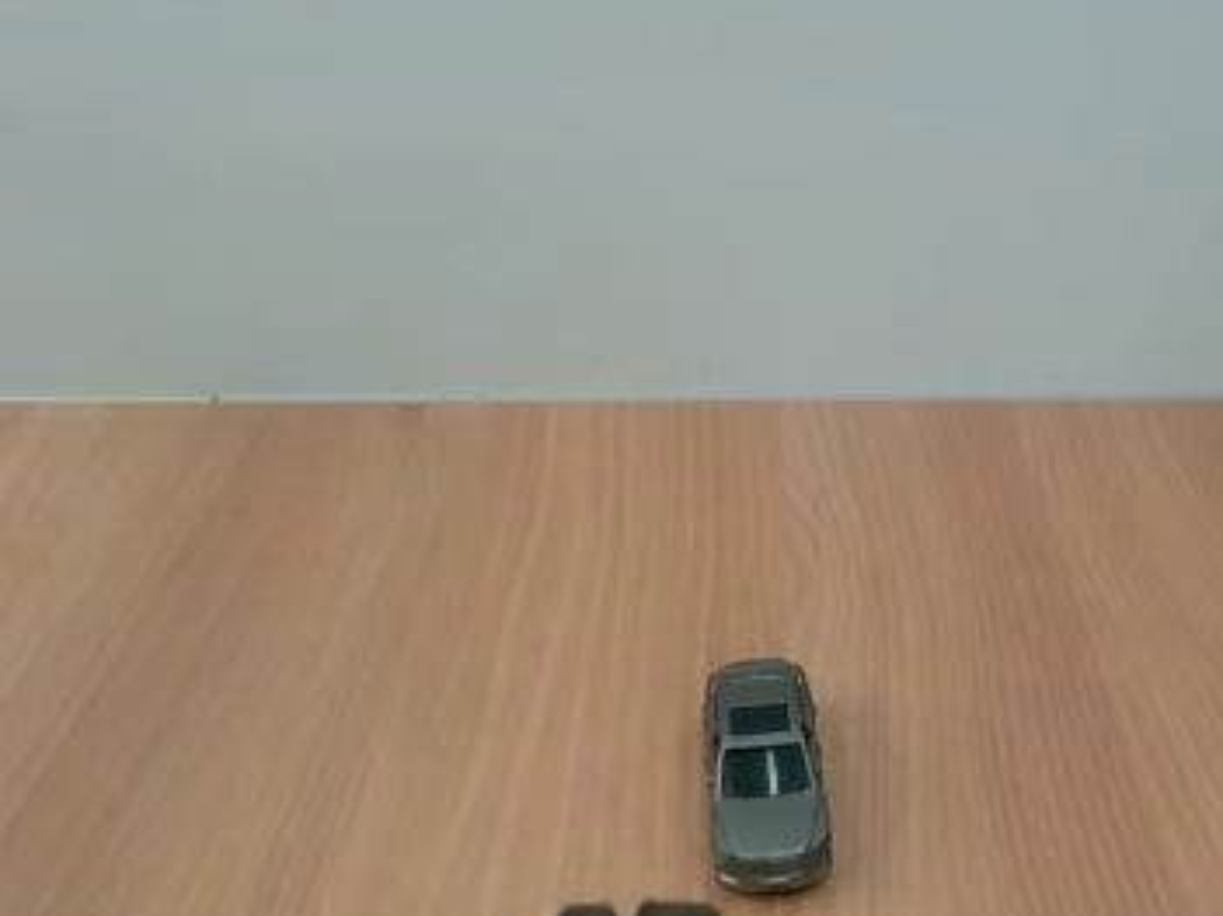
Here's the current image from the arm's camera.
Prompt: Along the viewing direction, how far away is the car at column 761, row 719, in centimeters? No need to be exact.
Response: About 31 cm from the camera.

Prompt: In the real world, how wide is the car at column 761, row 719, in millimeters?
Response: About 24 mm, judging by the image.

